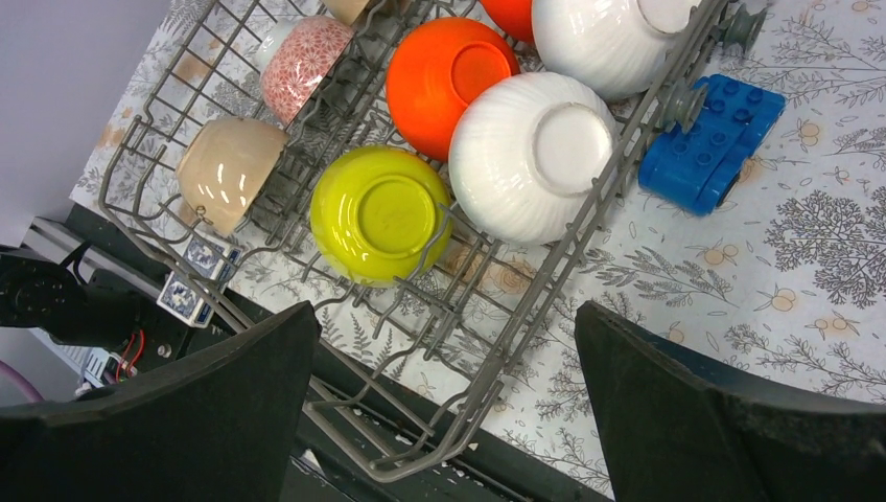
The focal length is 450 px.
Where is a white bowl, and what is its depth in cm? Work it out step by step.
Position in the image: (536, 131)
Opposite edges: (482, 229), (570, 78)
Apparent span = √((570 - 482)² + (229 - 78)²) = 175 px
Actual span ≈ 10.9 cm
Depth = focal length × actual span / apparent span = 450 × 10.9 / 175 = 28.0 cm
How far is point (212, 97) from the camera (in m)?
0.567
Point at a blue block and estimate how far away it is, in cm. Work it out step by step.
Position in the image: (691, 167)
Opposite edges: (669, 200), (746, 84)
Apparent span = √((746 - 669)² + (200 - 84)²) = 139 px
Actual span ≈ 9.7 cm
Depth = focal length × actual span / apparent span = 450 × 9.7 / 139 = 31.4 cm
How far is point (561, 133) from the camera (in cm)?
26.3
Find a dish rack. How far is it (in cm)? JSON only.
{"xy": [343, 120], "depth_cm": 45.8}
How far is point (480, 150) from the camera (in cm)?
27.9
